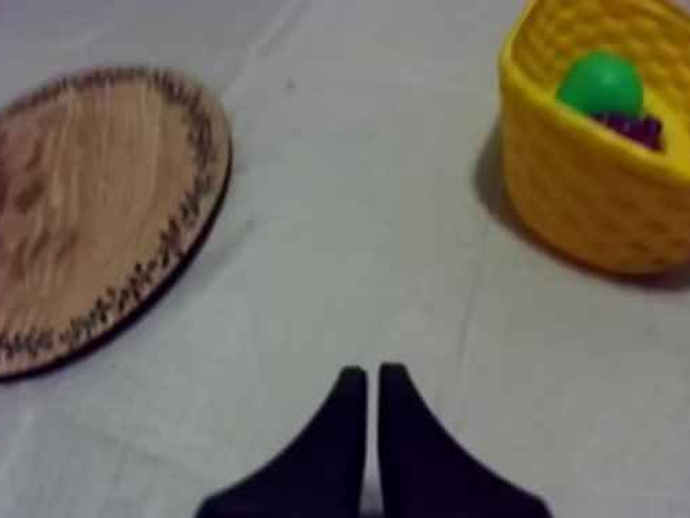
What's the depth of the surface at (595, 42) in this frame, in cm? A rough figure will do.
About 36 centimetres
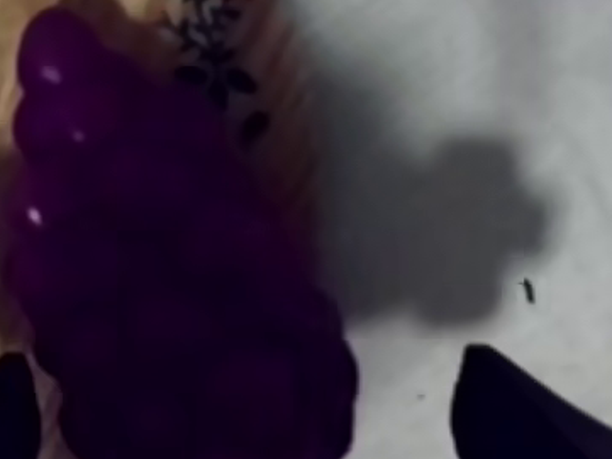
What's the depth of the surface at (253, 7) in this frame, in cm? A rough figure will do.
About 14 centimetres
